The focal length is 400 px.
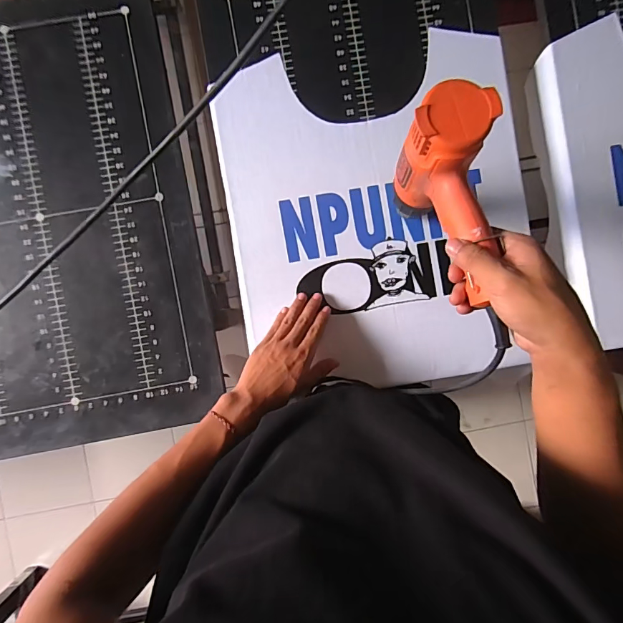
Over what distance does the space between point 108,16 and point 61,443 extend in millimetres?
581

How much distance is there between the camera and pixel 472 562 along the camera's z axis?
0.757 ft

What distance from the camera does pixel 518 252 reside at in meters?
0.324

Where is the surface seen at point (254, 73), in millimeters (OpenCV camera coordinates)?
(-77, -322, 543)

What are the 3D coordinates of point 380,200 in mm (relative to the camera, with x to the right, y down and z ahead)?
(95, -152, 551)

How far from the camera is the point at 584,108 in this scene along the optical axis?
1.819 feet

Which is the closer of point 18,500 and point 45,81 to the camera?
point 45,81

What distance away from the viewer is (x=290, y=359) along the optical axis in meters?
0.489

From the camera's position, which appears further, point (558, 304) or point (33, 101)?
point (33, 101)

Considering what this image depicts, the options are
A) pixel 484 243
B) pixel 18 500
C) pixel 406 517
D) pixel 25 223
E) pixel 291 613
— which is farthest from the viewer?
pixel 18 500

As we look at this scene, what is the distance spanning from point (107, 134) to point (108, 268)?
0.590 ft

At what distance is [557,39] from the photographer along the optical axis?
55.6 cm

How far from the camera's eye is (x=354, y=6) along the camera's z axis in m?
0.547

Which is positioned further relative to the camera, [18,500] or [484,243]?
[18,500]

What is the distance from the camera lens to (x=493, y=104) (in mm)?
319

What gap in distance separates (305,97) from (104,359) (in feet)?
1.468

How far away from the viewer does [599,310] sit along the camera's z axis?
0.564 metres

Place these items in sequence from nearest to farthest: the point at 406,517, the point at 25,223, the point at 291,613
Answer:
the point at 291,613, the point at 406,517, the point at 25,223

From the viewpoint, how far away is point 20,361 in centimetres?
54.0

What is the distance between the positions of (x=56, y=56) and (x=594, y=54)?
728mm

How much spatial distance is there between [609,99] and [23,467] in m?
2.026

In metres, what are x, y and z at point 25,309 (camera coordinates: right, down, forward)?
(-0.380, -0.002, 0.533)

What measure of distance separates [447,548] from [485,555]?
2.1cm
